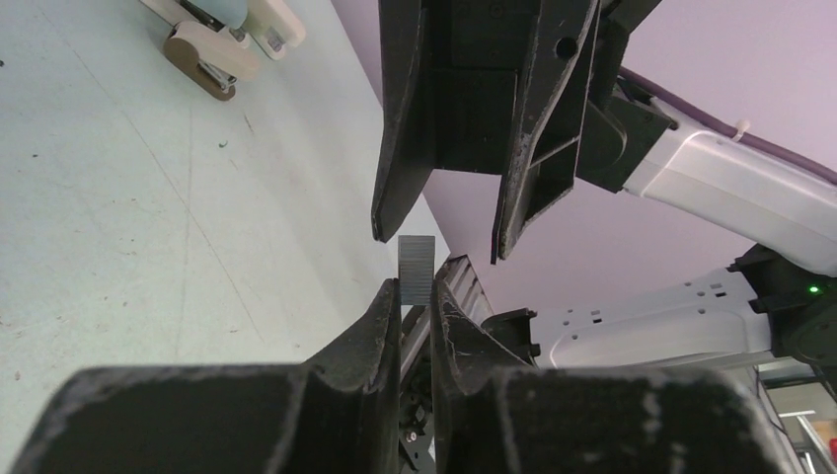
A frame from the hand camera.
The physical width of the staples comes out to 12 millimetres.
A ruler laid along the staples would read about 24 millimetres.
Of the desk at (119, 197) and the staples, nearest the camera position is the staples.
